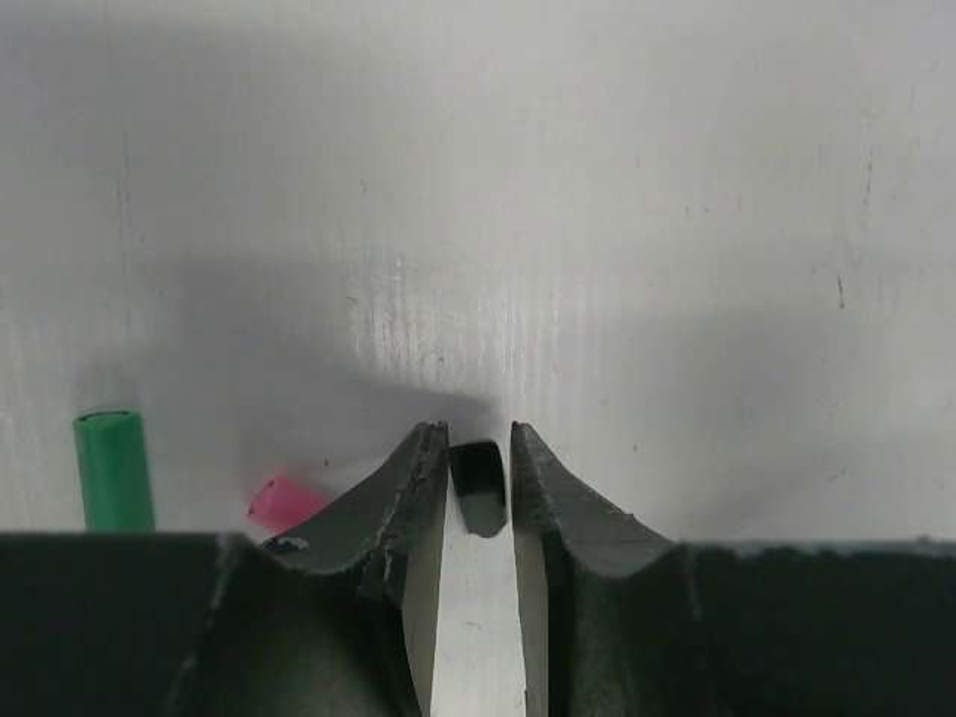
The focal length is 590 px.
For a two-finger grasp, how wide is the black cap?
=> I'd estimate 12 mm.
